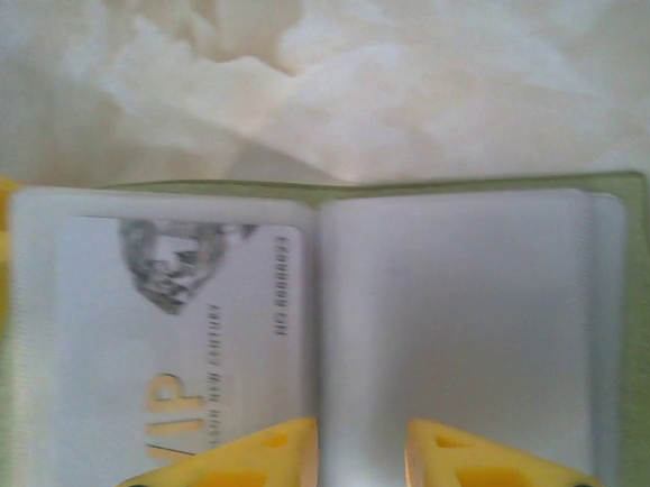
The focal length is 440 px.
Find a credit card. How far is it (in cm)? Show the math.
Pixel: (170, 325)
Opposite edges: (56, 373), (294, 381)
Span in pixels = sqrt((294 - 56)^2 + (381 - 373)^2) = 238 px
Real span: about 5.5 cm
Distance from the camera = focal length * real span / span in pixels = 440 * 5.5 / 238 = 10.2 cm
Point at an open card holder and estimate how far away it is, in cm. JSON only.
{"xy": [629, 336], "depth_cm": 10.6}
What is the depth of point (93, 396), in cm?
10.2
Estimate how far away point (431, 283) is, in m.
0.11
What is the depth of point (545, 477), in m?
0.07
